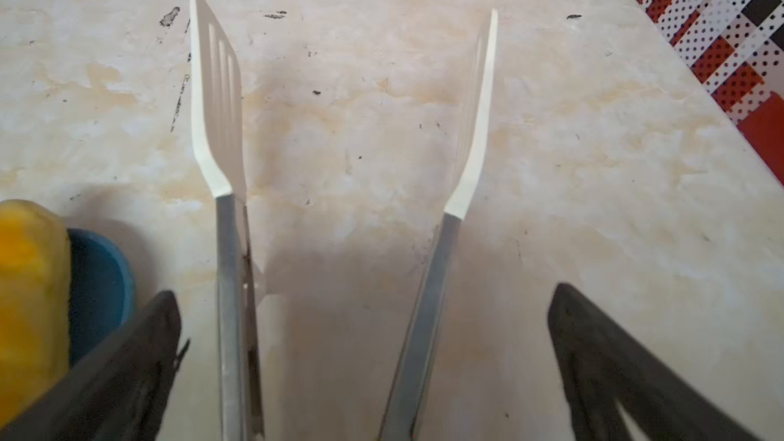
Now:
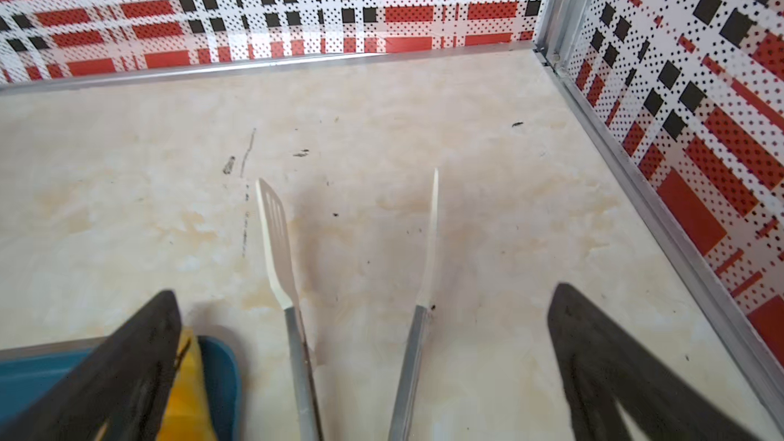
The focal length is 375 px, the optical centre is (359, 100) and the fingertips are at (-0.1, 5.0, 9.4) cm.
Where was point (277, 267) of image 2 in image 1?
[212, 134]
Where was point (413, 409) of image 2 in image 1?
[430, 370]
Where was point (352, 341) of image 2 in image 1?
[327, 262]
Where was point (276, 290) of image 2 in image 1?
[204, 165]
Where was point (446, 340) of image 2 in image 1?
[475, 275]
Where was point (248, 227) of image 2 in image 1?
[185, 93]
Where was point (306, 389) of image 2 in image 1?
[240, 328]
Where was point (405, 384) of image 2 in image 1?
[423, 327]
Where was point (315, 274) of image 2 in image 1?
[279, 165]
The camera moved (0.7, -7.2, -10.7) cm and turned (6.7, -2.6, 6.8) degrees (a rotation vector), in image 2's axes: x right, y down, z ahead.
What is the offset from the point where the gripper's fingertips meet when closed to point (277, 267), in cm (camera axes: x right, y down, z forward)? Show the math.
In image 1: (212, 134)
Lens distortion: small, but non-square pixels can throw off triangulation
Depth by eye ~ 25.5 cm
Right of the camera ~ -5.6 cm
Down from the camera ~ 10.7 cm
From the fingertips = (right, down, depth) - fingertips = (-5.6, 10.7, 25.5) - (-0.1, 5.0, 9.4) = (-5.5, 5.7, 16.1) cm
Between the fingers? no
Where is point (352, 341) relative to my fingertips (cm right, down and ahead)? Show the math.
In image 1: (327, 262)
Lens distortion: small, but non-square pixels can throw off triangulation
Depth by eye ~ 26.6 cm
Right of the camera ~ -0.5 cm
Down from the camera ~ 16.1 cm
From the fingertips = (right, down, depth) - fingertips = (-0.5, 16.1, 26.6) - (-0.1, 5.0, 9.4) = (-0.4, 11.1, 17.2) cm
Between the fingers? no
